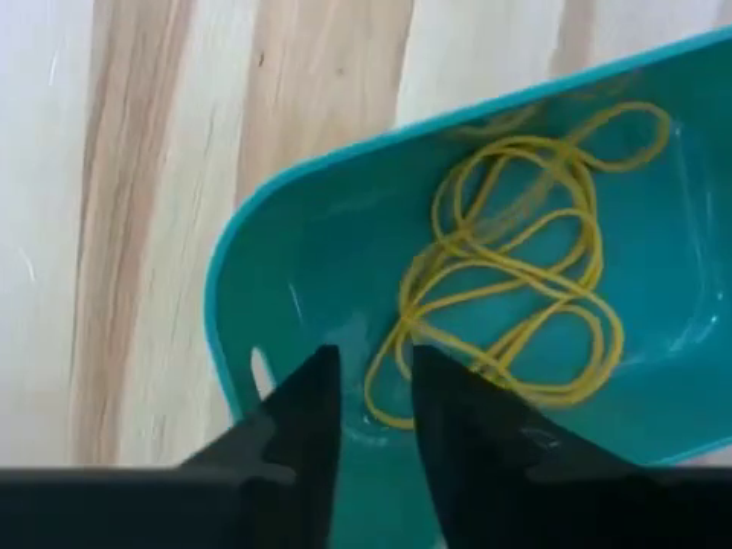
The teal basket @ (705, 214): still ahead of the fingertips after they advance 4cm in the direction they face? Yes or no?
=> yes
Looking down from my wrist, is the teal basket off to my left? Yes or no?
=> no
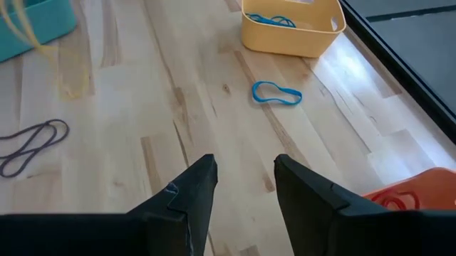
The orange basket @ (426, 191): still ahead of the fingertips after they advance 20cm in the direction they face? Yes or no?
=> no
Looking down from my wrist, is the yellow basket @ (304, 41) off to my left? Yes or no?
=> no
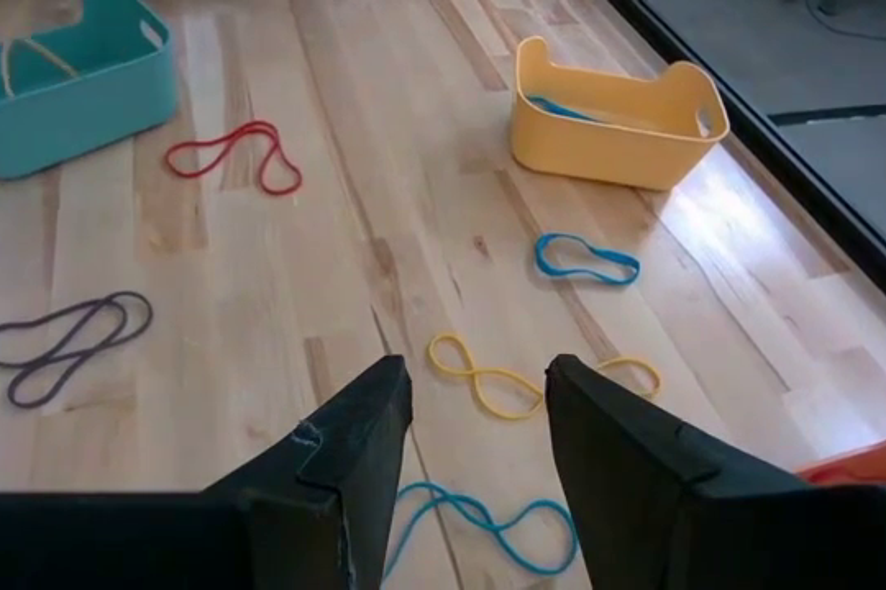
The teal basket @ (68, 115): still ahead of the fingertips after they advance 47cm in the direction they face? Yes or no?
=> no
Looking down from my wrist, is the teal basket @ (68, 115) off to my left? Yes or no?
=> yes
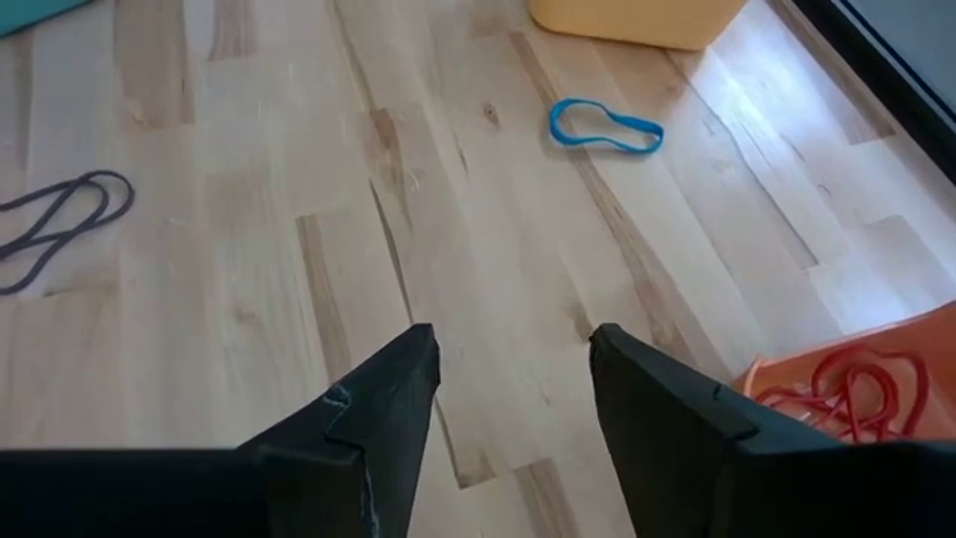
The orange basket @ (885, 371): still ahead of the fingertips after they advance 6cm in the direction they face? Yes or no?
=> yes
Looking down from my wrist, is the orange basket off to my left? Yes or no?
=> no
